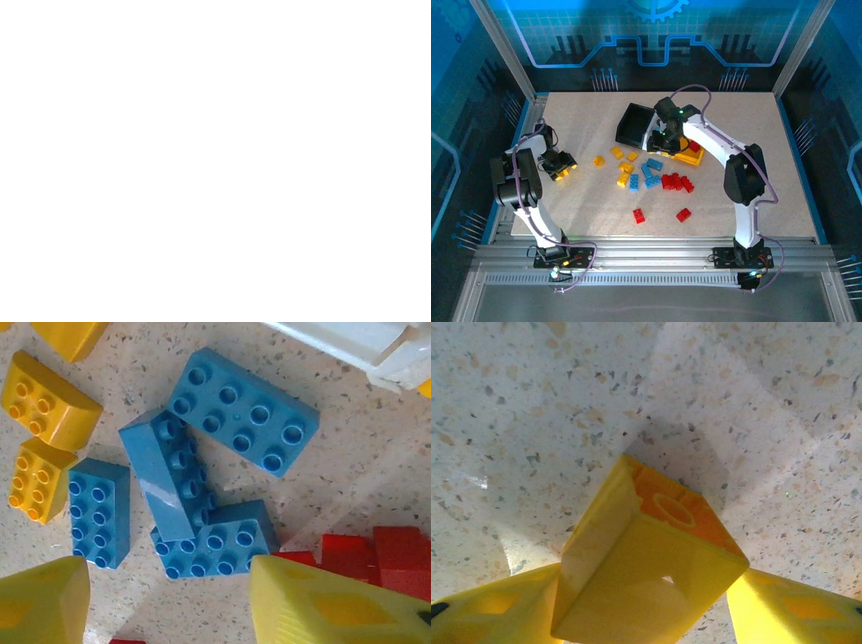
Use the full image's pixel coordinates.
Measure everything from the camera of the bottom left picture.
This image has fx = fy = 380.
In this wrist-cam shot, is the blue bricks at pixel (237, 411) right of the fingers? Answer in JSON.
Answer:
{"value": true}
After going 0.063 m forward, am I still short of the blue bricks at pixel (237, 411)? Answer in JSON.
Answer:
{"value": true}
